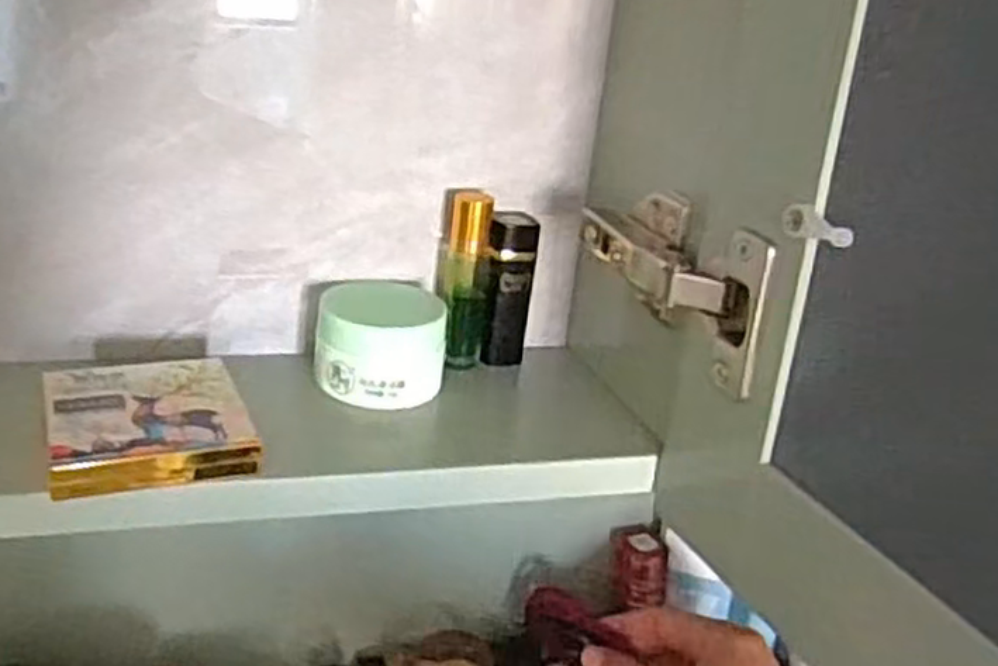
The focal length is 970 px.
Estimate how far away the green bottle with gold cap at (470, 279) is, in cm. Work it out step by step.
Opposite edges: (469, 189), (457, 368)
True size ≈ 8.5 cm
Apparent size = √((469 − 457)² + (368 − 189)²) = 179 px
Distance from the camera = focal length × true size ÷ apparent size = 970 × 8.5 ÷ 179 = 46.1 cm
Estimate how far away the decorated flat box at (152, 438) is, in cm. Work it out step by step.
Opposite edges: (45, 438), (249, 413)
True size ≈ 8.0 cm
Apparent size = √((249 − 45)² + (438 − 413)²) = 206 px
Distance from the camera = focal length × true size ÷ apparent size = 970 × 8.0 ÷ 206 = 37.7 cm
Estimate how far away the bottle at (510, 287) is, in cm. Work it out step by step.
Opposite edges: (517, 210), (499, 366)
True size ≈ 7.6 cm
Apparent size = √((517 − 499)² + (366 − 210)²) = 157 px
Distance from the camera = focal length × true size ÷ apparent size = 970 × 7.6 ÷ 157 = 47.0 cm
